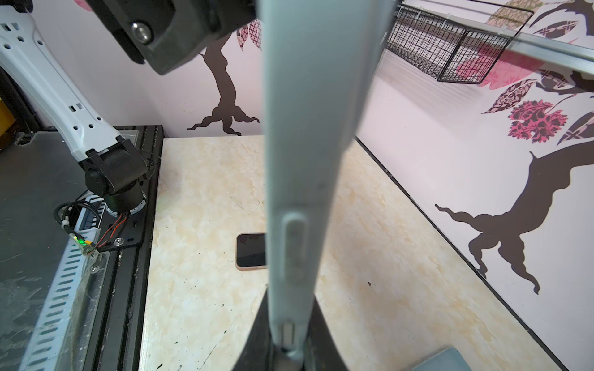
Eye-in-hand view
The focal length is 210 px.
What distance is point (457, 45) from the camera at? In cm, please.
about 38.7 cm
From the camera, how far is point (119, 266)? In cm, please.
about 37.5 cm
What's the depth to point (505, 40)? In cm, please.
about 43.4 cm
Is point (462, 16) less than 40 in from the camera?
yes
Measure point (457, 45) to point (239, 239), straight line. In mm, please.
about 552 mm
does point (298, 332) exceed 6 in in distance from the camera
no
